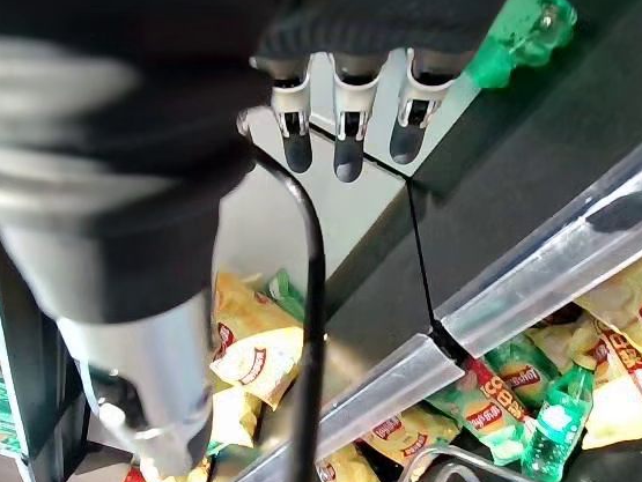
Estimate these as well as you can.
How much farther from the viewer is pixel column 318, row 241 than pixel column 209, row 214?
Approximately 96 millimetres.
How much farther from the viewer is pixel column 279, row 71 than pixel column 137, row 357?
Approximately 76 millimetres.
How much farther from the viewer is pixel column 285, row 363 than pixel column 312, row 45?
Approximately 495 millimetres.
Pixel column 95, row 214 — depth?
Its depth is about 50 millimetres.
